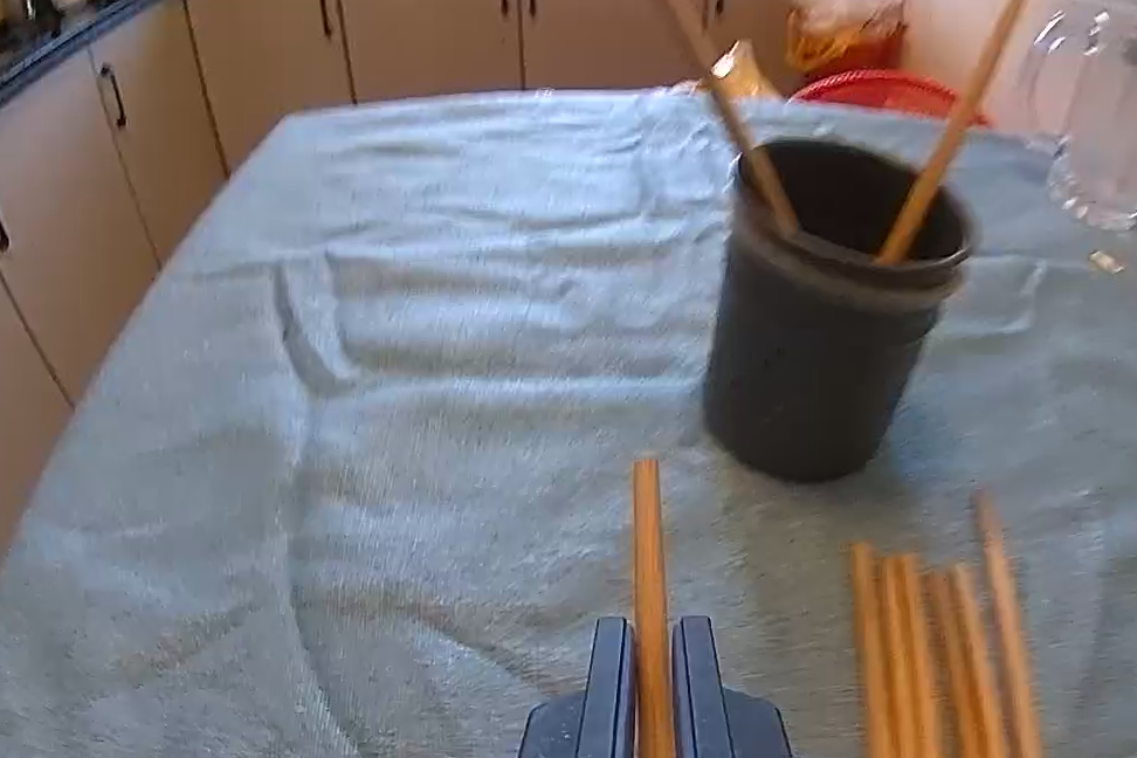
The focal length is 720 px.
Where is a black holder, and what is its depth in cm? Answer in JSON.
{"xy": [825, 342], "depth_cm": 21.1}
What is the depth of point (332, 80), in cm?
125.0
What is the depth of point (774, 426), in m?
0.245
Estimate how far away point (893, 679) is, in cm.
20.8
